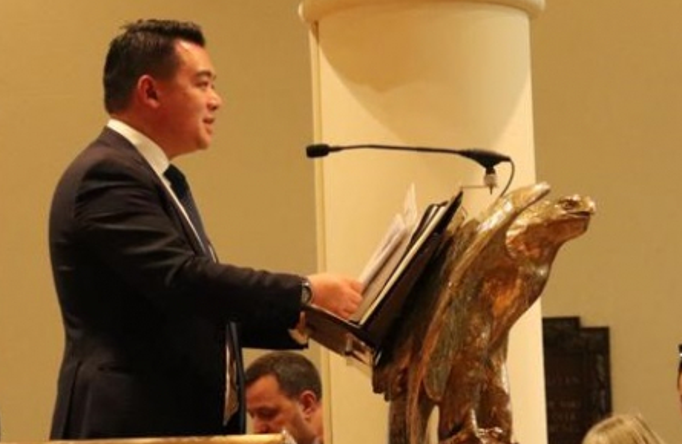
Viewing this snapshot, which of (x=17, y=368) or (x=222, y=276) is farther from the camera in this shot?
(x=17, y=368)

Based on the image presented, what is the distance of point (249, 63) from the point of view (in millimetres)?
15815

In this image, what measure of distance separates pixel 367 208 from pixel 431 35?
0.39 meters

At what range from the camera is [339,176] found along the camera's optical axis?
7.44 metres

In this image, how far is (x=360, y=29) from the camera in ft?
24.6

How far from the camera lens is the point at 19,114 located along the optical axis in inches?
621

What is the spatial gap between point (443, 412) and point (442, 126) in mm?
1450

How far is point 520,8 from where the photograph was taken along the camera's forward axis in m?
7.64

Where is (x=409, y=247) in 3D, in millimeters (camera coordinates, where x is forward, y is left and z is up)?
(6022, -117, -43)

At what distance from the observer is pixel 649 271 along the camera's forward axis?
15.5 m

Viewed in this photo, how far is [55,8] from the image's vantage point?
15.9m

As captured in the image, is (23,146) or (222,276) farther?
(23,146)

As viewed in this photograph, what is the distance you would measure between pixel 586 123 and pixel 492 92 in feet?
27.2

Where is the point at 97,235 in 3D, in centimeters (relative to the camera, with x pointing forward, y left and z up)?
(660, 45, -2)

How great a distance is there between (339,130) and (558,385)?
7.91 metres

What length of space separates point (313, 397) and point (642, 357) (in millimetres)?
6585

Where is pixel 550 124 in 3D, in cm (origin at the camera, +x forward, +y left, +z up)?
(1575, -93, 43)

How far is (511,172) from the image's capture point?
7404 millimetres

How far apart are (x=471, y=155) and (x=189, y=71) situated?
734mm

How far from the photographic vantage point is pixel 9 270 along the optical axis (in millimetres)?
15626

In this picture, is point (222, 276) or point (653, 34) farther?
point (653, 34)
